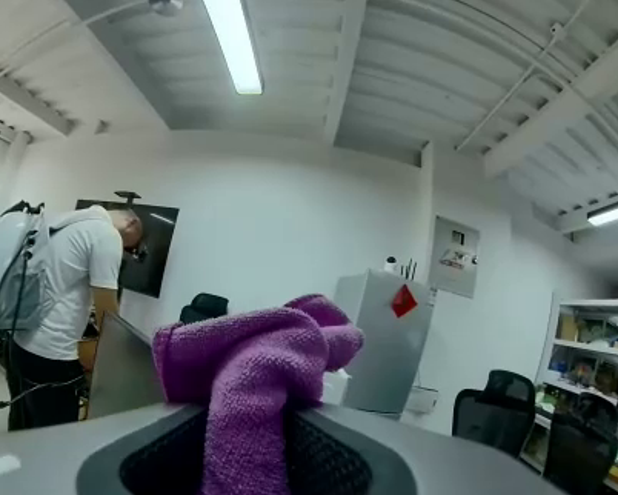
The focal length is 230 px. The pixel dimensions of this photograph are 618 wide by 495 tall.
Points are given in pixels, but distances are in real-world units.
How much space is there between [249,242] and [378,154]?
54.85 inches

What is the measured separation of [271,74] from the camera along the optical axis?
1583 millimetres

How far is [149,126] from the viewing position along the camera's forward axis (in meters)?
2.019

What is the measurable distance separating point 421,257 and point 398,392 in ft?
3.245

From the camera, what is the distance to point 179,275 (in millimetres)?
1702

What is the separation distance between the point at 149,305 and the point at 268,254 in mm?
1124

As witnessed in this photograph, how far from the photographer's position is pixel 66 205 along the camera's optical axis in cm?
174.1

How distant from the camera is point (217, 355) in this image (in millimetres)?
76

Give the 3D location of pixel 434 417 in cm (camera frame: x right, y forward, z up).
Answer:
(106.5, 148.6, -126.7)

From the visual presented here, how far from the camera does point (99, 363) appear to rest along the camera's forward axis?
0.169 meters

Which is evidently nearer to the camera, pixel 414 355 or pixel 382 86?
pixel 414 355

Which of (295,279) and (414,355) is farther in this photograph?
(295,279)

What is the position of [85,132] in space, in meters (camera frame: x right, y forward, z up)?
(-2.667, 1.978, 1.619)

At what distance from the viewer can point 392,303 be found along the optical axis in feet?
4.218

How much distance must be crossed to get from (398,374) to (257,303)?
110.4cm

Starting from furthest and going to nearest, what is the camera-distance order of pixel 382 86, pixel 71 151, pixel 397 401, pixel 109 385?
1. pixel 71 151
2. pixel 382 86
3. pixel 397 401
4. pixel 109 385

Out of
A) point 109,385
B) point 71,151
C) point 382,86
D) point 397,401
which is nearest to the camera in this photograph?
point 109,385

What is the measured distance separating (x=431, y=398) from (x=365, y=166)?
1952 mm

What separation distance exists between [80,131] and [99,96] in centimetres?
88.5

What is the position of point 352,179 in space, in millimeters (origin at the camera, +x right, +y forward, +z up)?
(379, 2012, 583)

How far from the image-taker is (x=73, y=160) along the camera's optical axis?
1878 millimetres

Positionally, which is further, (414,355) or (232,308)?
(232,308)

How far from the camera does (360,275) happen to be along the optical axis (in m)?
1.385
